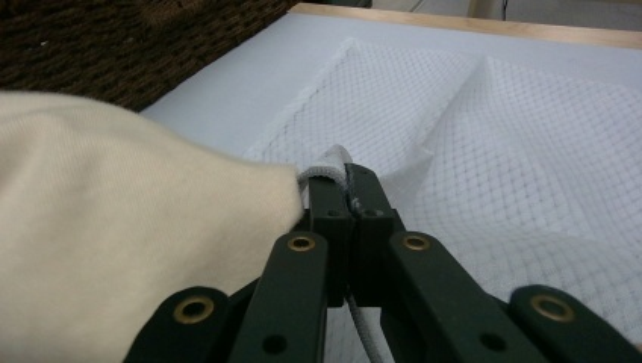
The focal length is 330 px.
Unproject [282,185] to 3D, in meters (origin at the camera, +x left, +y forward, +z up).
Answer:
(0.015, 0.129, -0.002)

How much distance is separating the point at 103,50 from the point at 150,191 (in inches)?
8.28

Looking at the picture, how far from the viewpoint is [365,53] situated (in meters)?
0.330

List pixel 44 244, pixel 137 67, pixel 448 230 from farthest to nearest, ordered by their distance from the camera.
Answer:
pixel 137 67 > pixel 448 230 > pixel 44 244

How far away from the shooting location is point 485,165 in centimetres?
21.0

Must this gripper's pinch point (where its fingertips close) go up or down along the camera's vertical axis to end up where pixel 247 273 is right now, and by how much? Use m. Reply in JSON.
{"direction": "down", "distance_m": 0.027}

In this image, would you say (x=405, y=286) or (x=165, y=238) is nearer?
(x=405, y=286)

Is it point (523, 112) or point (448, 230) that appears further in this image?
point (523, 112)

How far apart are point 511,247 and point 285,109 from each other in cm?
19.3

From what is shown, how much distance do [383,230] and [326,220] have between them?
0.56 inches

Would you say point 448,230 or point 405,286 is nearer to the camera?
point 405,286

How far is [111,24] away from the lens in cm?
26.1

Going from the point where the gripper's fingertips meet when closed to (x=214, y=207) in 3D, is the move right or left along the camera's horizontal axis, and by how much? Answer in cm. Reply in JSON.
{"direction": "left", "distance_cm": 4.9}

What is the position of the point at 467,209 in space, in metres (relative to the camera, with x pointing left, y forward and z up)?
(-0.085, 0.190, -0.016)

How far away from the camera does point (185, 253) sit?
0.118 metres

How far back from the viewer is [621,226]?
6.69 inches

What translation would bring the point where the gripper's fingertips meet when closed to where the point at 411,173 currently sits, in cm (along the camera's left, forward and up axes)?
(-5.0, 10.1, 1.2)

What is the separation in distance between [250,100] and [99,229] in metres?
0.206

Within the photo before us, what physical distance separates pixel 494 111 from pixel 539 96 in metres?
0.040

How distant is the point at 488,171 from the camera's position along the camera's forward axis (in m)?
0.207

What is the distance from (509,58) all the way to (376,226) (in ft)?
0.958

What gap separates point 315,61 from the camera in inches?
13.16

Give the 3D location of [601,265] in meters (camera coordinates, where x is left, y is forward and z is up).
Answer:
(-0.135, 0.157, -0.041)

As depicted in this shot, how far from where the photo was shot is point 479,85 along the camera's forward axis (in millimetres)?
268

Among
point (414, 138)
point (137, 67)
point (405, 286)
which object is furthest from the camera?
point (137, 67)

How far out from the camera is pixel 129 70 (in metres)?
0.289

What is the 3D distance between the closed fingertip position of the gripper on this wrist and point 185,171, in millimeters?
67
